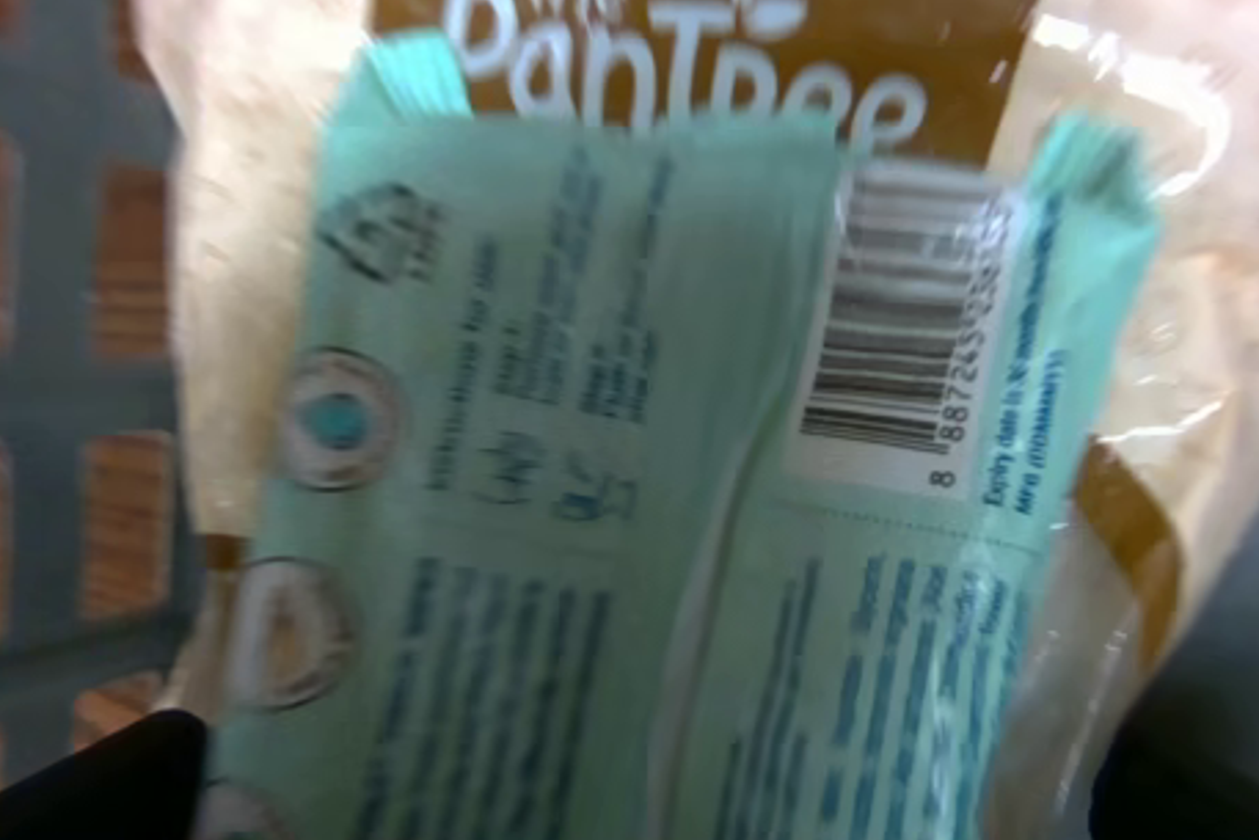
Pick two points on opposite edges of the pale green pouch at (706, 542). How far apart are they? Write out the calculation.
Physical span ~ 6.7 cm
Endpoints: (280, 465), (1033, 602)
Apparent span = sqrt((1033 - 280)**2 + (602 - 465)**2) = 765 px
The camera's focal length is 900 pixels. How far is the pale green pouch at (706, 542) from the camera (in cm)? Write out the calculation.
Depth = focal length * physical span / apparent span = 900 * 6.7 / 765 = 7.9 cm
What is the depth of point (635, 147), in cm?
8.4
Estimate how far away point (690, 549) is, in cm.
7.7
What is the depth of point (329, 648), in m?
0.08
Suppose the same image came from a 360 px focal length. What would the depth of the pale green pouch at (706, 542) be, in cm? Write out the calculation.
Depth = focal length * physical span / apparent span = 360 * 6.7 / 765 = 3.2 cm
